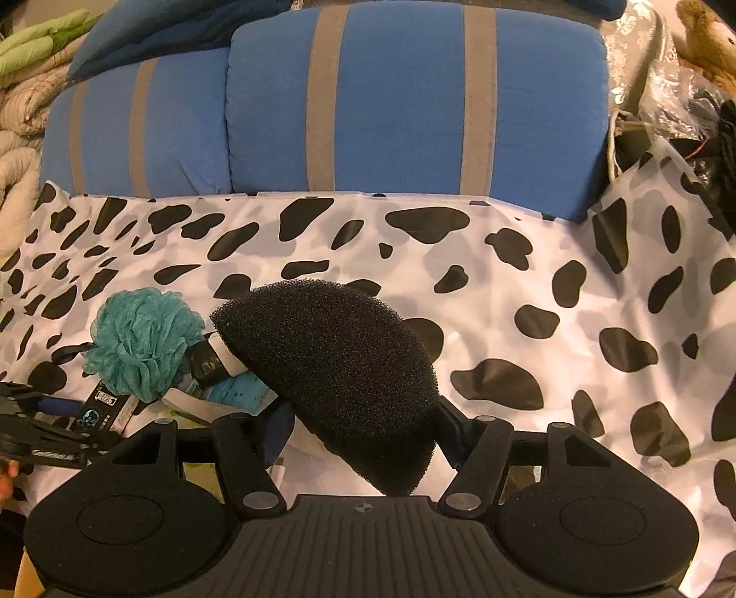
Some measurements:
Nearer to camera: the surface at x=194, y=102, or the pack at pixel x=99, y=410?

The pack at pixel x=99, y=410

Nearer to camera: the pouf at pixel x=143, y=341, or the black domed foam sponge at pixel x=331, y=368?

The black domed foam sponge

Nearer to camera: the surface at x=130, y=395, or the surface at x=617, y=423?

The surface at x=617, y=423

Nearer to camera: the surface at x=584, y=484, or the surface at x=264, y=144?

The surface at x=584, y=484

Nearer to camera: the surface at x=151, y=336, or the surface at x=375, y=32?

The surface at x=151, y=336

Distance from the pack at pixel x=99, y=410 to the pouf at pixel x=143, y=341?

~102 mm

